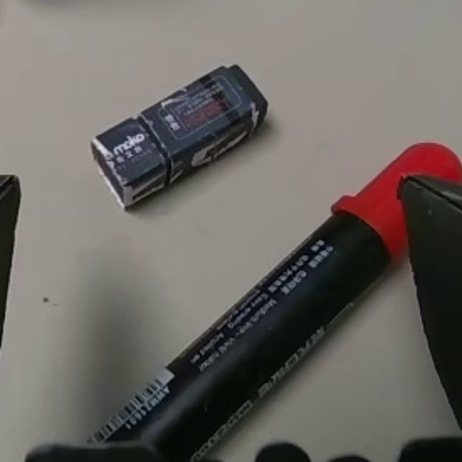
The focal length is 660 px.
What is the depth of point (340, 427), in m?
0.144
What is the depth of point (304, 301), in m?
0.144
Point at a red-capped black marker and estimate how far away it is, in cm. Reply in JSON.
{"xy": [205, 392], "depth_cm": 13.6}
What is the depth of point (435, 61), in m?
0.180
